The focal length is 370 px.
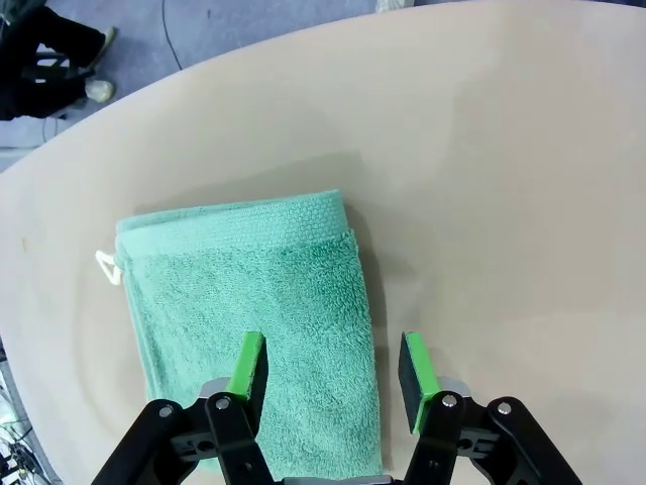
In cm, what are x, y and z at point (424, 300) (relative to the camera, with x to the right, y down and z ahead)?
(4.8, 2.4, 17.1)

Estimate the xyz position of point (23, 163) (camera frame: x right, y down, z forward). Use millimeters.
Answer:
(-358, -104, 319)

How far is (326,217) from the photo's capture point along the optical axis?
0.512 feet

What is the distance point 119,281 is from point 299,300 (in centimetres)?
17.9

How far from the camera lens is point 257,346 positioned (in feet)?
0.421

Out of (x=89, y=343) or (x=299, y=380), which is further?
(x=89, y=343)

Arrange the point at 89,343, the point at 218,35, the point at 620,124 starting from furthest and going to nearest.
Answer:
the point at 218,35, the point at 89,343, the point at 620,124

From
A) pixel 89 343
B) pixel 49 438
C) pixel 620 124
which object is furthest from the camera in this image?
pixel 49 438

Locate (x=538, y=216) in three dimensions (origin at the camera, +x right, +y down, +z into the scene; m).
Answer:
(0.095, -0.015, 0.144)

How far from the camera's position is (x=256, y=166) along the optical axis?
0.638ft

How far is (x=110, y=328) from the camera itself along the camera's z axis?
28.0 centimetres

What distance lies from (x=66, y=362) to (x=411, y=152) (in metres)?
0.430

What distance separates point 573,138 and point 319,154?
12.3 centimetres

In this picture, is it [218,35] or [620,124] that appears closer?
[620,124]

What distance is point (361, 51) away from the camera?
0.529ft

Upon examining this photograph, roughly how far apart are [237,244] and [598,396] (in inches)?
7.94

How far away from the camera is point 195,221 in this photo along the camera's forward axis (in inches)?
6.97

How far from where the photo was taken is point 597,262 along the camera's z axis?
0.135m

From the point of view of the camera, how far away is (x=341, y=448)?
170 millimetres

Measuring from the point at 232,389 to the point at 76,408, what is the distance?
42.1cm

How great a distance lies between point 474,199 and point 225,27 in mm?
1374

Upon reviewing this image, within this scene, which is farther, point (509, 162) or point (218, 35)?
point (218, 35)

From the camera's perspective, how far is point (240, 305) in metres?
0.181
